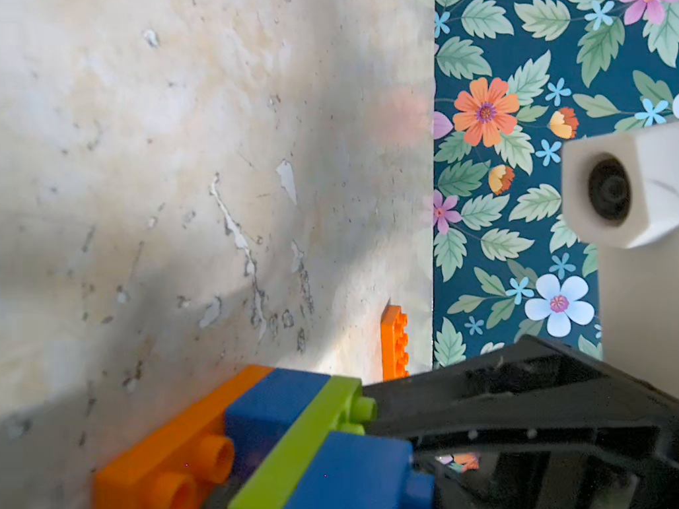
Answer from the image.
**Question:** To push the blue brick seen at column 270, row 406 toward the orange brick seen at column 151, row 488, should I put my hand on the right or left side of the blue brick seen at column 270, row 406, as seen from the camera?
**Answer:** right

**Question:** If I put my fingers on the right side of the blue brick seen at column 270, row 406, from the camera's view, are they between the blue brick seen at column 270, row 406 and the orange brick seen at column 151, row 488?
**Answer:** no

